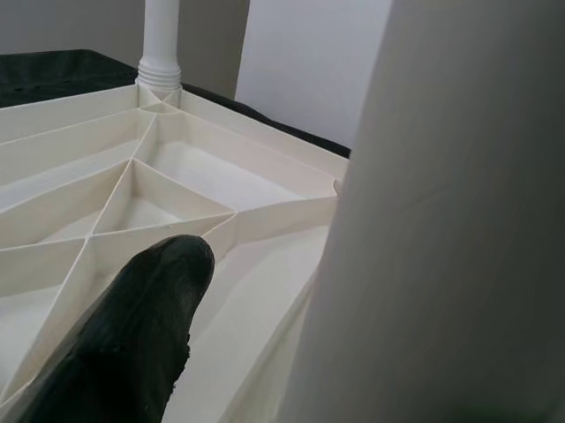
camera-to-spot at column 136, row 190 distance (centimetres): 26.4
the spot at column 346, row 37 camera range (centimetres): 45.9
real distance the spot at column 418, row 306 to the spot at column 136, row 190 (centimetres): 25.7
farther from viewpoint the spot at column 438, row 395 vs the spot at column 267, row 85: spot at column 267, row 85
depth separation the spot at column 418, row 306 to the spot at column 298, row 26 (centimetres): 44.3
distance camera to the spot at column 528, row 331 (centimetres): 3.9
